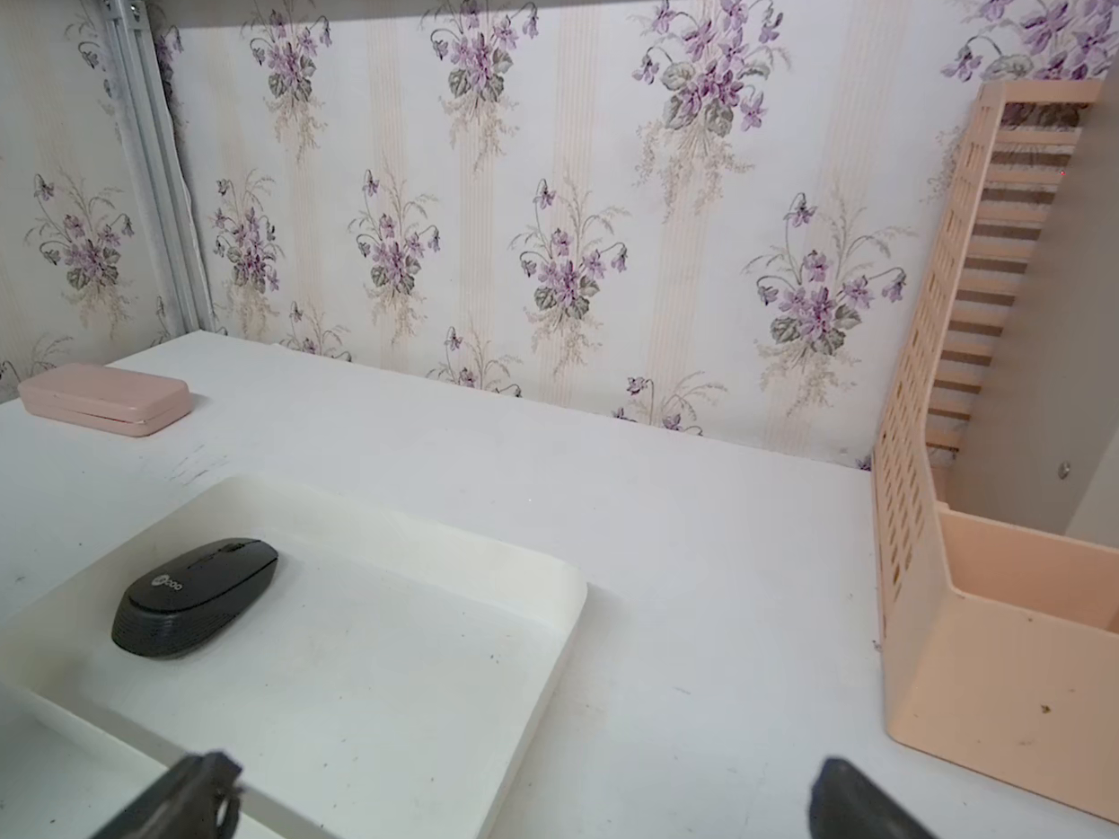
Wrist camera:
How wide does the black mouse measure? 5.3 centimeters or so.
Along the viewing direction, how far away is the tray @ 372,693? 32.2 centimeters.
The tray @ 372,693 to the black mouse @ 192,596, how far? Somewhere around 12.0 centimeters.
